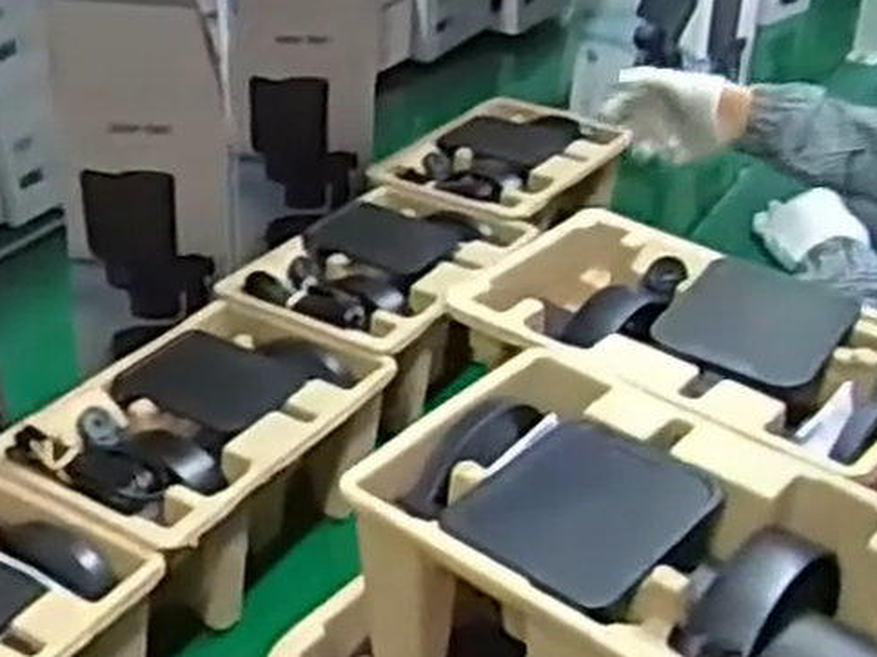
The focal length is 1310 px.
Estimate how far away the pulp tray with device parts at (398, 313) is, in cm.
97.7
